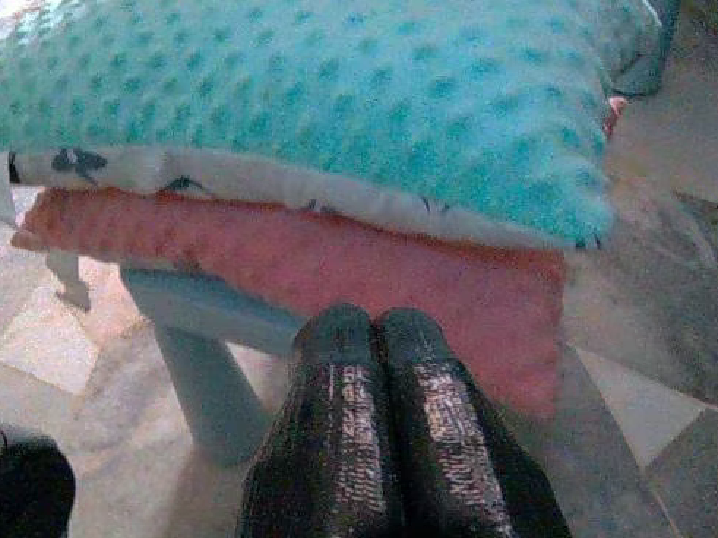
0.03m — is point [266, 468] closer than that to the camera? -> no
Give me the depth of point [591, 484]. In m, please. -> Somewhere near 0.642m.
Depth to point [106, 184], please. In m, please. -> About 0.366m.
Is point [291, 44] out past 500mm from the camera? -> no
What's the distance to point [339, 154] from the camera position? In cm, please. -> The camera is 26.6cm from point [339, 154].
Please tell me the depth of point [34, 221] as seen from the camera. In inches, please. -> Point [34, 221] sits about 16.4in away.
